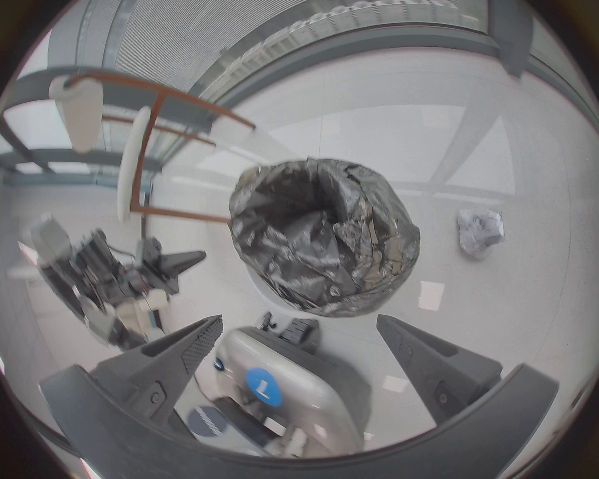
### Estimate, in the real 3D scene, the distance from the spot at column 360, row 155 to the spot at column 206, row 171.
around 847 mm

### Estimate, in the real 3D scene, the distance from the spot at column 404, row 181 to the spot at column 293, row 103.
around 470 mm

### Estimate, in the real 3D scene, the distance from the spot at column 358, row 368 to the spot at column 305, row 333.
around 227 mm

### distance camera the spot at column 305, row 333
around 378 mm

### How far off is the spot at column 404, row 181 from whoever took this picture?
around 320 mm

### Next: the spot at column 358, row 368 or the spot at column 206, row 171, which is closer to the camera?
the spot at column 358, row 368

### For this image, determine the depth of the spot at column 293, row 103.
around 468 mm

### Given the spot at column 425, row 171 and the spot at column 360, row 155, return the one farther from the camera.
the spot at column 360, row 155

